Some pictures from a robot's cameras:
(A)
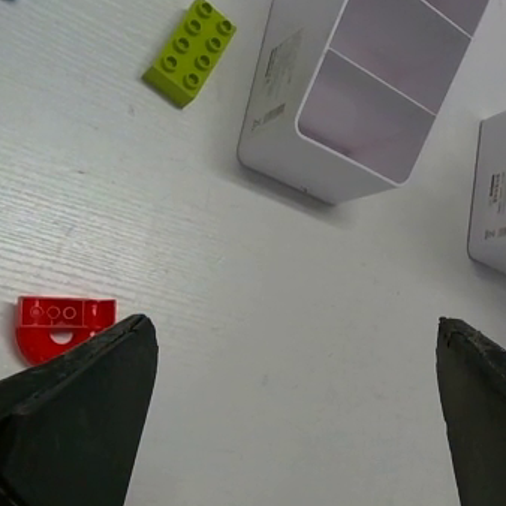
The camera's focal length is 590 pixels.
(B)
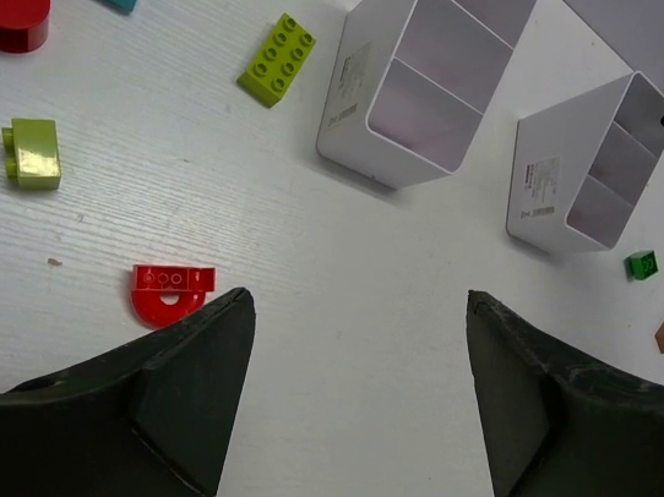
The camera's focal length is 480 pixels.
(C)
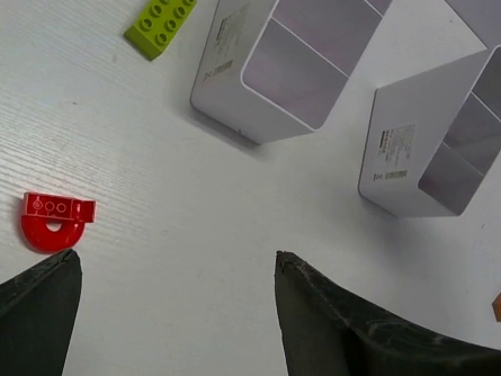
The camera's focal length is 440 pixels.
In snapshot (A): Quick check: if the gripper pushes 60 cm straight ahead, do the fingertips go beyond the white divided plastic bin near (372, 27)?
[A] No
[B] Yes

B

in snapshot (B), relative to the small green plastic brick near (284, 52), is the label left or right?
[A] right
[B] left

A

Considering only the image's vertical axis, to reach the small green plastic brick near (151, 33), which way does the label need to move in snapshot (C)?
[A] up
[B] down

A

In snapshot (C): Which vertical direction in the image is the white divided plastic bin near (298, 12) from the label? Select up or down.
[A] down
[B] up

B

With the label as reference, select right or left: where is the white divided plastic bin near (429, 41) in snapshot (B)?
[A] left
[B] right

A

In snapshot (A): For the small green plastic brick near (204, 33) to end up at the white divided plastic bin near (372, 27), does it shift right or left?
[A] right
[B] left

A

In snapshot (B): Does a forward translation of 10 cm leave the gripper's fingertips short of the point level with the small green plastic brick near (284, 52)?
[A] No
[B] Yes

B

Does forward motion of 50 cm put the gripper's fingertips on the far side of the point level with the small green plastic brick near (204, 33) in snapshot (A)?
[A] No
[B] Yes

B

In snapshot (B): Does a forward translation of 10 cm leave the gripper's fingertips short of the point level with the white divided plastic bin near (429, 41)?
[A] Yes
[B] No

A

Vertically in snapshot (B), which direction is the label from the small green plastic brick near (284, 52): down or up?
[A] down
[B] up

A

